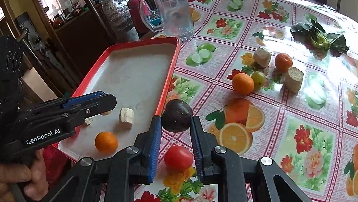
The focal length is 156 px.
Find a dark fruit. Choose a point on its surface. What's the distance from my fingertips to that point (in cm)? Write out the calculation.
Where the fingertips would meet: at (175, 122), depth ≈ 12.9 cm
Dark fruit: at (177, 115), depth ≈ 11.8 cm
Forward = object depth - fingertip depth = 11.8 - 12.9 = -1.1 cm
Right of the fingertips ≈ 0.1 cm
Down from the fingertips ≈ -0.9 cm
Distance = √(forward² + right² + down²) = √((-1.1)² + 0.1² + (-0.9)²) = 1.4 cm
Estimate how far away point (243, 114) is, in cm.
20.8
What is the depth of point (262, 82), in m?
0.219
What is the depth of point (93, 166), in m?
0.063
